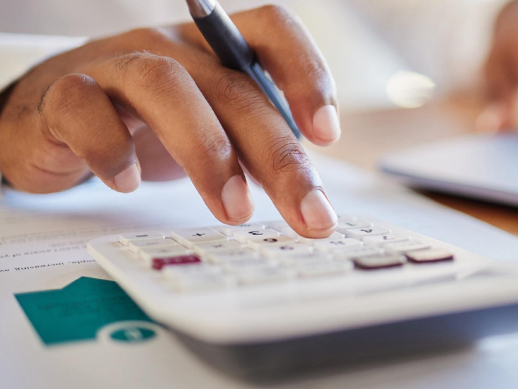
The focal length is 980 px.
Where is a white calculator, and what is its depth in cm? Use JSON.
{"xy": [324, 291], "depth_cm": 27.8}
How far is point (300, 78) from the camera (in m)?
0.412
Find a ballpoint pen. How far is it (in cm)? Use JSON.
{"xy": [229, 42], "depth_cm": 40.9}
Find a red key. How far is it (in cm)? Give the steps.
Pixel: (173, 261)
Opposite edges: (151, 264), (199, 257)
Apparent size = sqrt((199 - 151)^2 + (264 - 257)^2) = 49 px
Actual size: about 1.5 cm
Depth = focal length * actual size / apparent size = 980 * 1.5 / 49 = 30.0 cm
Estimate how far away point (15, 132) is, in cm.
44.9
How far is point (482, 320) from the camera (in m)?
0.278
